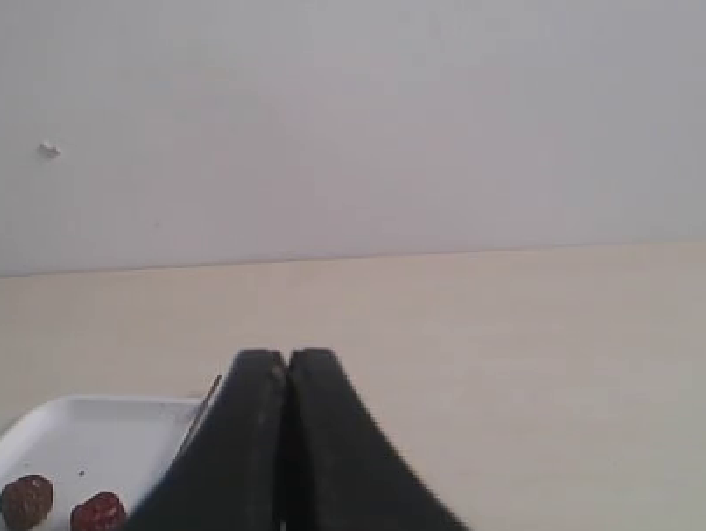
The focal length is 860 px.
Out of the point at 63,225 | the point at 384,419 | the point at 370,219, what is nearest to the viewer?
the point at 384,419

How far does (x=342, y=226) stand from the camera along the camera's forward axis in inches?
28.43

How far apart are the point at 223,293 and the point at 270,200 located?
87mm

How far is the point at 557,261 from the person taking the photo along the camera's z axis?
2.220 feet

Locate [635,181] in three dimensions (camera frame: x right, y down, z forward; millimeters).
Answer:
(207, -63, 656)

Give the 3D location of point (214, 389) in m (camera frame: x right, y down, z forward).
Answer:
(-0.092, 0.082, 0.581)

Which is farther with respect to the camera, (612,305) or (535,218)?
(535,218)

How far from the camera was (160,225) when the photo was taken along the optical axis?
756 mm

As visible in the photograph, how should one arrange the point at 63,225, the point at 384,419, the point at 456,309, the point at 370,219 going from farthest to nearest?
the point at 63,225
the point at 370,219
the point at 456,309
the point at 384,419

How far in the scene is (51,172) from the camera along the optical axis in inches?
29.65

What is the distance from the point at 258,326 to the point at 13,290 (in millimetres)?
277

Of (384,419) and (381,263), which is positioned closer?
(384,419)

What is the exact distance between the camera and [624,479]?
1.506ft

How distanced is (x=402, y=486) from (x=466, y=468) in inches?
16.03

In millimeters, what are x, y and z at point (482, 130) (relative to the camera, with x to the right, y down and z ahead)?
(98, -103, 659)

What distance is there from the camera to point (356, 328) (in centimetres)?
62.9

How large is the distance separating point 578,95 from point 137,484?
0.400 metres

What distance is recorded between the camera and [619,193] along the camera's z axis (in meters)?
0.662

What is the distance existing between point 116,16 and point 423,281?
324mm

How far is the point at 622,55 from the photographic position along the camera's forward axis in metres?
0.613

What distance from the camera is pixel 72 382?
61.8 centimetres

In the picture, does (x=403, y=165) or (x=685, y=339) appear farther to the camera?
(x=403, y=165)

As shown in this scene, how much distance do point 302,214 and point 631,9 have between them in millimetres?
297
